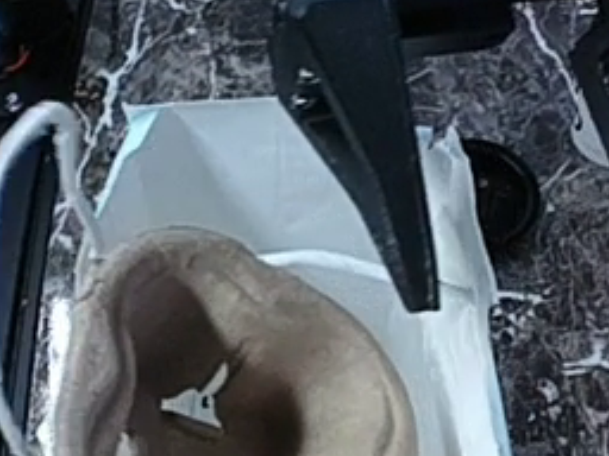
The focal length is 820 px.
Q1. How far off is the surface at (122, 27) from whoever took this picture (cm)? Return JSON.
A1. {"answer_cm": 66.6}

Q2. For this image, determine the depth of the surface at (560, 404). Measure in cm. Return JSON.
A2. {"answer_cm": 49.3}

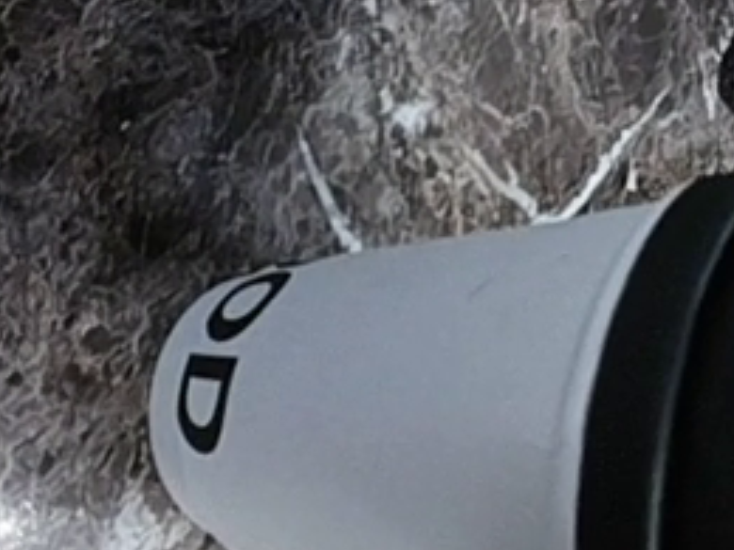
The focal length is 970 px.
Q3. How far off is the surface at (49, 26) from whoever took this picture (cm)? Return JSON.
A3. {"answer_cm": 17.6}

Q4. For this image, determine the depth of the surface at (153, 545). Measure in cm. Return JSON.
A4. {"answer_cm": 19.3}

